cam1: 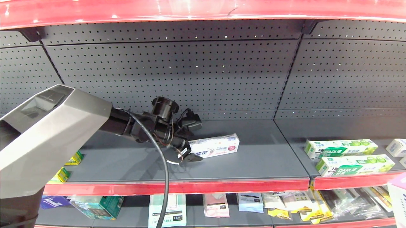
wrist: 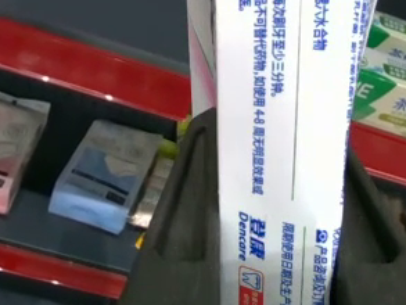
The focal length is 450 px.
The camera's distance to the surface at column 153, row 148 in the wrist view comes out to eighty centimetres.
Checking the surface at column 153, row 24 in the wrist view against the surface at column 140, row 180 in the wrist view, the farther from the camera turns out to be the surface at column 140, row 180 in the wrist view.
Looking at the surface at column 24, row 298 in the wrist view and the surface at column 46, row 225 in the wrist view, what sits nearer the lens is the surface at column 46, row 225 in the wrist view.
